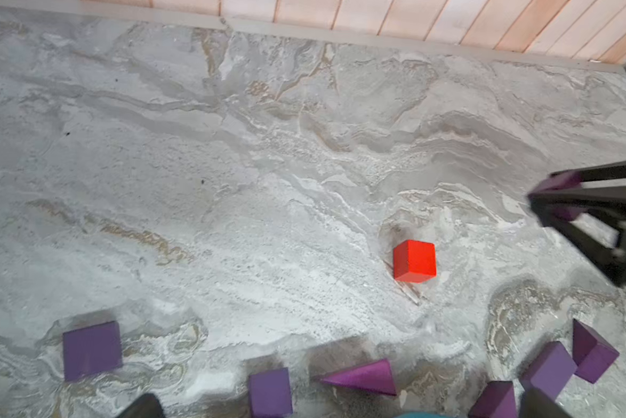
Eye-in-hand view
**Check whether the purple cube at pixel [550, 372] sits less than 20 cm away from the jaw tips. Yes or no?**
no

**gap between jaw tips and the purple brick at pixel [91, 345], in centimeters? Just the number.**
22.0

